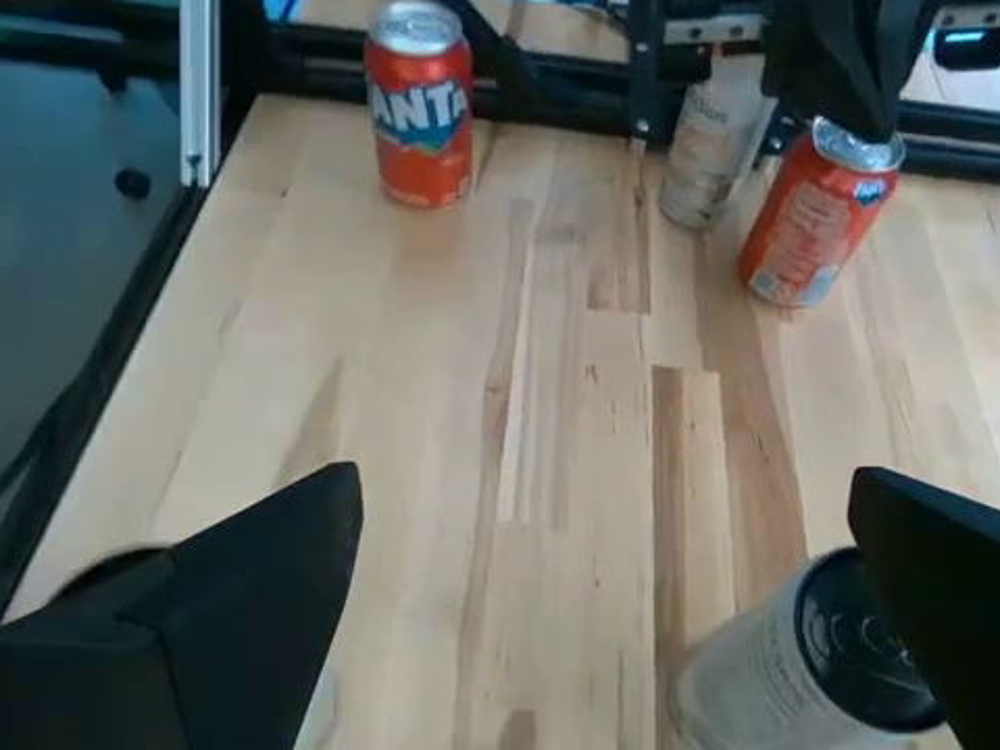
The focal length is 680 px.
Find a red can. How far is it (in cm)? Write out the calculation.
Location: (417, 55)
Endpoints: (369, 104), (467, 104)
Apparent size = 467 − 369 = 98 px
Real size ≈ 6.1 cm
Distance = focal length × real size / apparent size = 680 × 6.1 / 98 = 42.3 cm
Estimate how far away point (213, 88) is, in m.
0.477
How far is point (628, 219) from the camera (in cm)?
50.6
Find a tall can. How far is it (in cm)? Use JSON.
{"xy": [798, 680], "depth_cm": 20.2}
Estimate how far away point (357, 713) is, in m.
0.315
